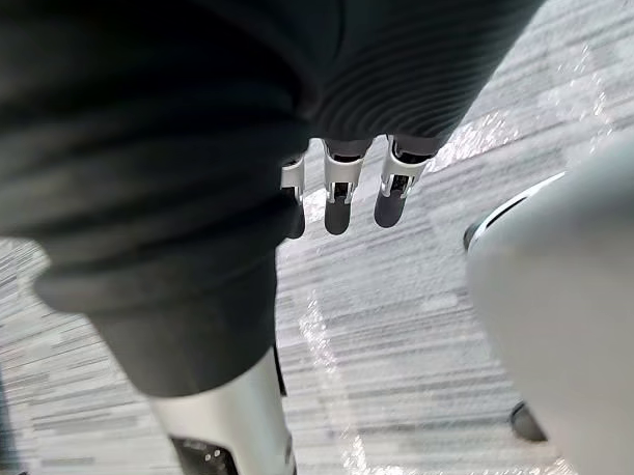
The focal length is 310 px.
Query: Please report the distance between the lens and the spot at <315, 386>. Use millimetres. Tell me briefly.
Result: In camera coordinates, the spot at <315, 386> has a depth of 579 millimetres.
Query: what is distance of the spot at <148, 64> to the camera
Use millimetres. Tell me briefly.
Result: The spot at <148, 64> lies at roughly 41 millimetres from the camera.
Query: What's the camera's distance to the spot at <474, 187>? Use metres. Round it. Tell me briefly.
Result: Looking through the camera, the spot at <474, 187> is about 0.49 metres away.
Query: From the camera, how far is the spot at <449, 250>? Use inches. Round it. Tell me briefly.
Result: From the lens, the spot at <449, 250> is about 20 inches away.
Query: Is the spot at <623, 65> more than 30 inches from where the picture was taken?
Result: no
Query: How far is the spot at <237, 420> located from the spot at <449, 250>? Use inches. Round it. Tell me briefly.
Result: distance from the spot at <237, 420> to the spot at <449, 250> is roughly 19 inches
